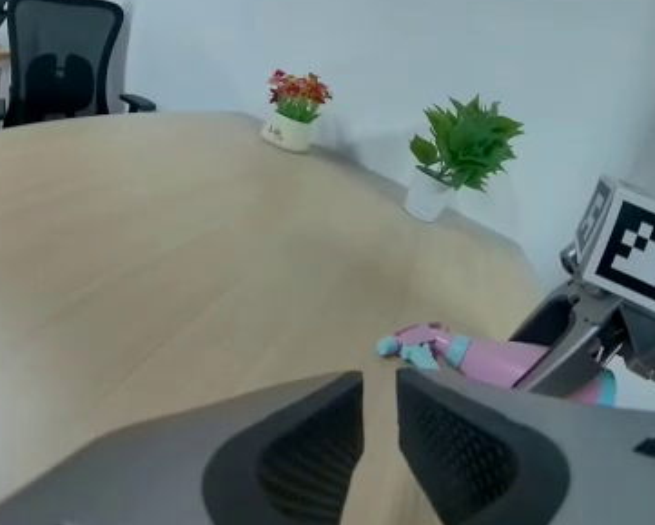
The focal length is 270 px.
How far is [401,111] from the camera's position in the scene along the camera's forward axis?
0.921 m

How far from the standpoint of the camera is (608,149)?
0.697m

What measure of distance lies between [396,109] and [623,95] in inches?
38.33

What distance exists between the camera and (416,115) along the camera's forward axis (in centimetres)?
91.1

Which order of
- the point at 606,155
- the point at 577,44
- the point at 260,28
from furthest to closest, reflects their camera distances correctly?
the point at 260,28, the point at 606,155, the point at 577,44

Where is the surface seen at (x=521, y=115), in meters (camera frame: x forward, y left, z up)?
(0.786, -0.722, 0.562)

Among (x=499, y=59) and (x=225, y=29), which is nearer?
(x=499, y=59)

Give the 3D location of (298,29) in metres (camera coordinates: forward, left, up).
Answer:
(0.915, 0.163, 0.935)

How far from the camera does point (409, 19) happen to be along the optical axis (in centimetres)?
76.5

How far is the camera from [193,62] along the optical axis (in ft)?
3.630

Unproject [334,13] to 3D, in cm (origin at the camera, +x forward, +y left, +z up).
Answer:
(84.1, 1.9, 96.8)

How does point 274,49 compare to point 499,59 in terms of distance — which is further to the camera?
point 274,49

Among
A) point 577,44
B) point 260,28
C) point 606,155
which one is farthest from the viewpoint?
point 260,28

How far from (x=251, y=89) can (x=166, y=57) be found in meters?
0.586

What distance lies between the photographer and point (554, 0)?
53.0 cm

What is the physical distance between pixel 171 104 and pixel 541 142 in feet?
5.653

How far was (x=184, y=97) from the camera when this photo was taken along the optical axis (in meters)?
1.184

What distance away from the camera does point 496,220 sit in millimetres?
965

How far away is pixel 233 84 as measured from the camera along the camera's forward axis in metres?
1.080

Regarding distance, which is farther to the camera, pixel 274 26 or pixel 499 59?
pixel 274 26

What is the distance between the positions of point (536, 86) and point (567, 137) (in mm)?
244

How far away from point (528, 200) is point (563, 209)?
178mm

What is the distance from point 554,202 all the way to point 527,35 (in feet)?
2.269
